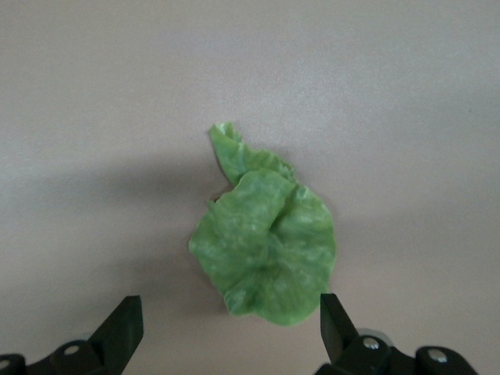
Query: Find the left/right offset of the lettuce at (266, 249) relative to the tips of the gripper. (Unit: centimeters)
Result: right 2.1 cm
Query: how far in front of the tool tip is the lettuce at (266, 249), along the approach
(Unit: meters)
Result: ~0.041 m
